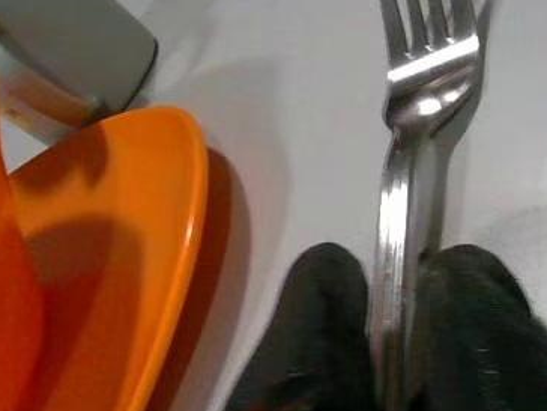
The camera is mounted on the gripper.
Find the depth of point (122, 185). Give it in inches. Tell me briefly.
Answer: I'd estimate 9.6 inches.
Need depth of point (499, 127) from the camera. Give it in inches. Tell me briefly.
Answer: Approximately 5.2 inches.
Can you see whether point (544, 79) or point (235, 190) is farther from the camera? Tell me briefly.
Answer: Farther: point (235, 190)
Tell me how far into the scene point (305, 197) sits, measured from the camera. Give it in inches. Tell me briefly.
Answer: 6.7 inches from the camera.
